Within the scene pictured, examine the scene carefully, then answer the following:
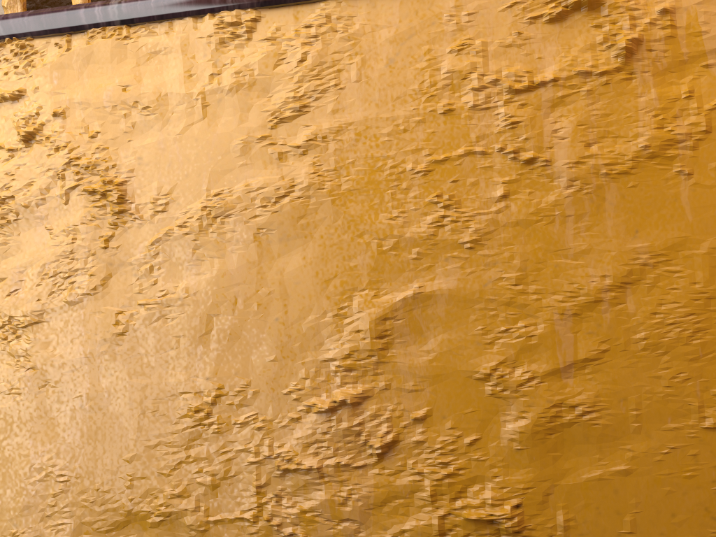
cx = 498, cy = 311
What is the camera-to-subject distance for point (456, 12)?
99 centimetres

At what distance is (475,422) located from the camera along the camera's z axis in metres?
0.97

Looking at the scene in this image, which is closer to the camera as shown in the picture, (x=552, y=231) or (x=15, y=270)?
(x=552, y=231)

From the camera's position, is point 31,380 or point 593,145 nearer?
point 593,145

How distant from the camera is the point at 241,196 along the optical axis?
39.8 inches

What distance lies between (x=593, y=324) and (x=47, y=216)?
0.97 meters

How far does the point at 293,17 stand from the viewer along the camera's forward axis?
101 cm

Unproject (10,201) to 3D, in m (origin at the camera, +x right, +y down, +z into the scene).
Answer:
(-0.87, -0.19, 1.05)

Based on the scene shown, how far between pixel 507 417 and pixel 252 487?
1.46 feet

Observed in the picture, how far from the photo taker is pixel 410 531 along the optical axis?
3.17ft

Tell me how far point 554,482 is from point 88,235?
35.8 inches

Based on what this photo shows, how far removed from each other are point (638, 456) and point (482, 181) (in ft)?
1.69

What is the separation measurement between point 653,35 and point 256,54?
665mm

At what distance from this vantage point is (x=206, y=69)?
3.36ft

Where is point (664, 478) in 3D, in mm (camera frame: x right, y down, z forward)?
(262, 265, 942)

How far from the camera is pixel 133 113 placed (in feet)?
3.39

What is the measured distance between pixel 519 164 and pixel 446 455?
1.60 ft

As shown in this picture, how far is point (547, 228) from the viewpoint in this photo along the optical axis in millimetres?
966

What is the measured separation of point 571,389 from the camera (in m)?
0.96

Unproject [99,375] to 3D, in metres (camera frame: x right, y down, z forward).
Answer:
(-0.69, 0.11, 1.03)
